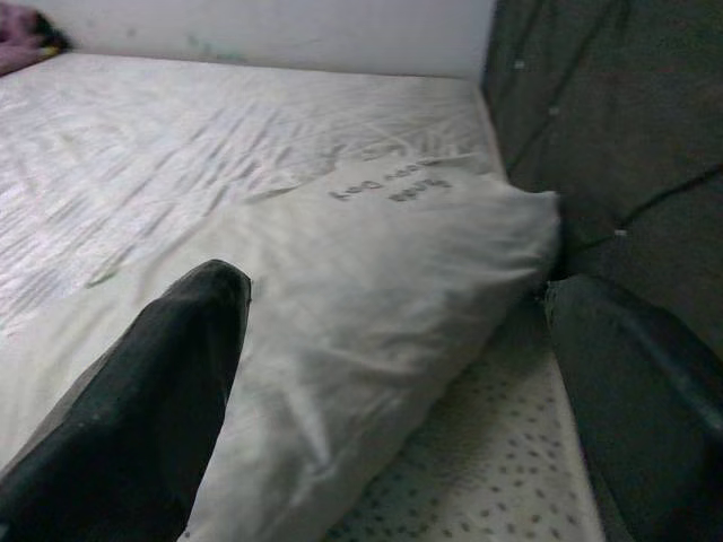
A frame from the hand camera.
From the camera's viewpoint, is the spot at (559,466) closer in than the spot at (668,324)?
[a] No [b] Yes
a
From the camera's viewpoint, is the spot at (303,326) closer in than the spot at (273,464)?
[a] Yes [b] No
b
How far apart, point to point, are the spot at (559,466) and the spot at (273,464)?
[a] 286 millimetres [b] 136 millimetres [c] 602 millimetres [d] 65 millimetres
a
